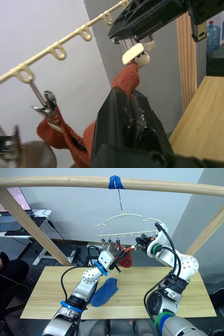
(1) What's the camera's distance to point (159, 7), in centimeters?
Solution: 10.5 cm
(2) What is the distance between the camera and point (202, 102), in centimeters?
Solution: 35.9 cm
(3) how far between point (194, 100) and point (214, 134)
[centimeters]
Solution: 12.6 cm
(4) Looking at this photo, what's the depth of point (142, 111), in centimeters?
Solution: 6.9 cm
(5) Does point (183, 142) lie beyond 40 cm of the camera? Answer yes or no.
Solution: No
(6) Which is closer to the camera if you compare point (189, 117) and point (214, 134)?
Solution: Point (214, 134)
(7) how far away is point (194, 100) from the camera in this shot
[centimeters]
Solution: 38.5 cm
